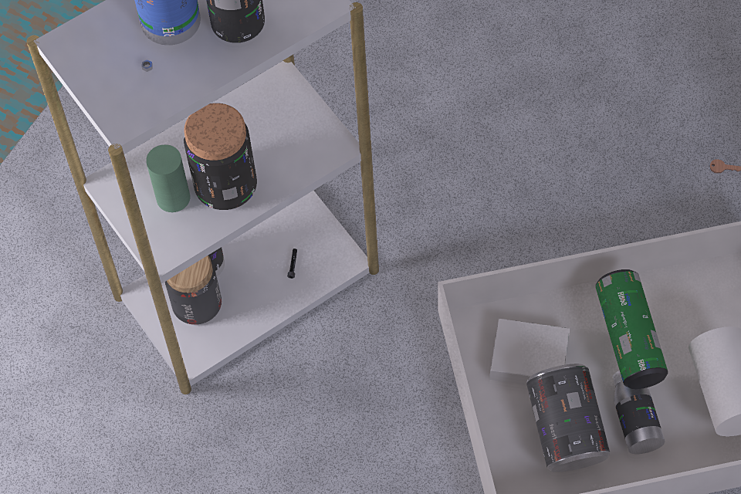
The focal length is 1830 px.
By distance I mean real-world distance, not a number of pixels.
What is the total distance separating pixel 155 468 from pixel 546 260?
1.720 feet

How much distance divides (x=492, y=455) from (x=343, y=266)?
304mm

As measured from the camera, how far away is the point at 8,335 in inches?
88.24

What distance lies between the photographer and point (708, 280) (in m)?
2.242

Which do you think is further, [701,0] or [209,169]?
[701,0]

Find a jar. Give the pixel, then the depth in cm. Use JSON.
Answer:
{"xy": [220, 157], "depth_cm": 189.6}

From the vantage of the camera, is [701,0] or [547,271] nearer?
[547,271]

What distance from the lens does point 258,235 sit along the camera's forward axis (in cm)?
228.0

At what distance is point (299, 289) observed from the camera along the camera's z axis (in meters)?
2.241

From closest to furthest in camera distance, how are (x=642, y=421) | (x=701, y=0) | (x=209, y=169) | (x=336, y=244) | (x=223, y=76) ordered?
(x=223, y=76)
(x=209, y=169)
(x=642, y=421)
(x=336, y=244)
(x=701, y=0)

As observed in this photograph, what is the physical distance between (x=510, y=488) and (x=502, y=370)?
0.141 meters

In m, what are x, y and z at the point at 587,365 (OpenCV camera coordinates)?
(0.261, 0.142, 2.192)

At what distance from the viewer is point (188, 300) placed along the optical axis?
7.088 ft

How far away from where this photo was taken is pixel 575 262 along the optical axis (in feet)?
7.189

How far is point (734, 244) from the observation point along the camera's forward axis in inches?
88.12

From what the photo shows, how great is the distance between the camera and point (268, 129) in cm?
204.1

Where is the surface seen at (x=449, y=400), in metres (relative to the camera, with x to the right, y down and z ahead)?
(0.094, 0.183, 2.180)

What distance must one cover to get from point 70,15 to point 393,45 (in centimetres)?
116.2
